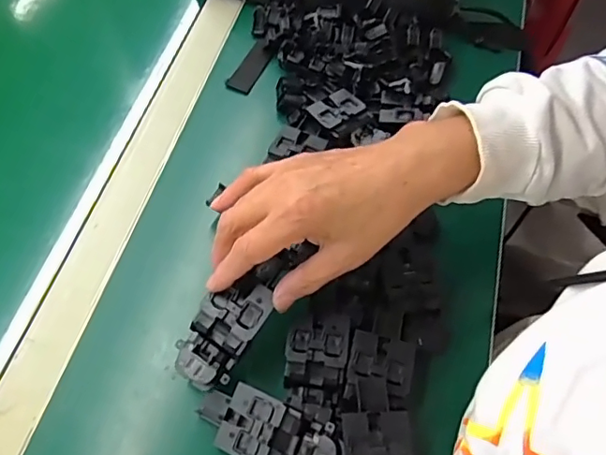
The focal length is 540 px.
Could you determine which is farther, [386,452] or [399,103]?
[399,103]

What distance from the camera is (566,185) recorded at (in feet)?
1.226

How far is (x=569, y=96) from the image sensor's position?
1.136 ft

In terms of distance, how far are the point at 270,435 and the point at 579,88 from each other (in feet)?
0.986

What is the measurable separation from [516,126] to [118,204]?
314mm

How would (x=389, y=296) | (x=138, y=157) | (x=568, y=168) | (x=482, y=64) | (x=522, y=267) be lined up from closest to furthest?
1. (x=568, y=168)
2. (x=389, y=296)
3. (x=138, y=157)
4. (x=482, y=64)
5. (x=522, y=267)

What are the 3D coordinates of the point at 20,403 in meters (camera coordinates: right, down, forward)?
(-0.203, 0.126, 0.378)

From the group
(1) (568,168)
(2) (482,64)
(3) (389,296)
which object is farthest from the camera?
(2) (482,64)

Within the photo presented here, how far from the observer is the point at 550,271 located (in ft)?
2.869

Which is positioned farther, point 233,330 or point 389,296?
point 389,296

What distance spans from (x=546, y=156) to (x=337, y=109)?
0.654 ft

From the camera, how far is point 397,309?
41.1cm

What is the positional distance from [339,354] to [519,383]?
0.427 feet

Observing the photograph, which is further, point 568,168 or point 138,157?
point 138,157

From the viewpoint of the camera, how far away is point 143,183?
1.503 feet

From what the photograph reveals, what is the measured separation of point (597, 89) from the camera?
34.6 centimetres

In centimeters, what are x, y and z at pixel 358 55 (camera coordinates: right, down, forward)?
(5.1, -16.2, 49.8)

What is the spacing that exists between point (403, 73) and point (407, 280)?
0.210m

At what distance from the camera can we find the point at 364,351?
387 millimetres

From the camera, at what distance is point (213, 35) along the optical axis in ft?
1.793

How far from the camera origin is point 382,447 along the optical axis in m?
0.361

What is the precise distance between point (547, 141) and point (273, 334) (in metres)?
0.227

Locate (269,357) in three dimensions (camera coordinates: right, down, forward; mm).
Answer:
(-26, 96, 402)
